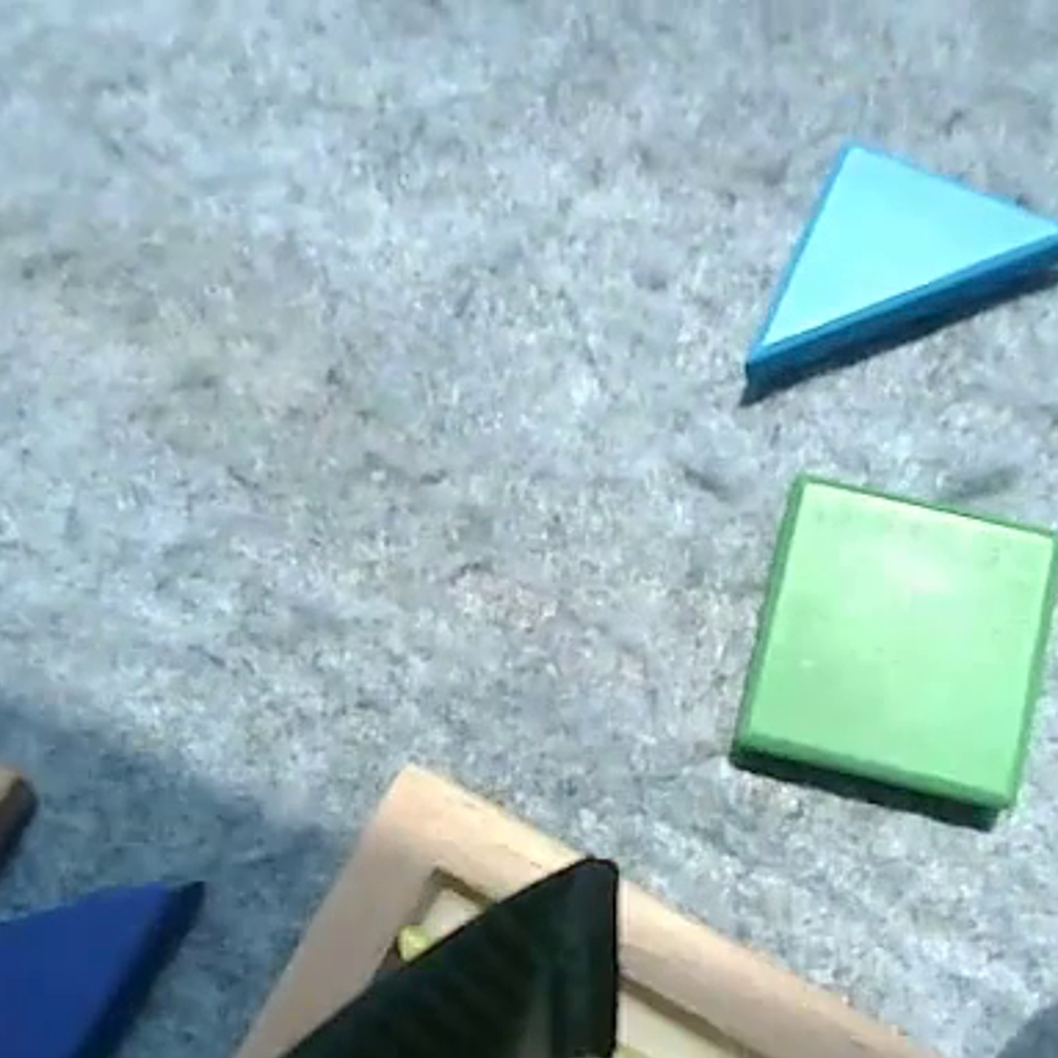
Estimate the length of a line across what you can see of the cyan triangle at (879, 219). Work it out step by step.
Actual size: about 2.4 cm
Edge pixels: (851, 148), (919, 320)
Size in the image = sqrt((919 - 851)^2 + (320 - 148)^2) = 185 px
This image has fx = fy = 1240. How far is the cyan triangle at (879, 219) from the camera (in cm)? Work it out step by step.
Depth = focal length * actual size / size in the image = 1240 * 2.4 / 185 = 16.1 cm
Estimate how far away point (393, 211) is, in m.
0.174
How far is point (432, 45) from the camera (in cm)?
17.8
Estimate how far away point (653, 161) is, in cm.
17.4
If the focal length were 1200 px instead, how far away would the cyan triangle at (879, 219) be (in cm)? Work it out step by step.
Depth = focal length * actual size / size in the image = 1200 * 2.4 / 185 = 15.6 cm
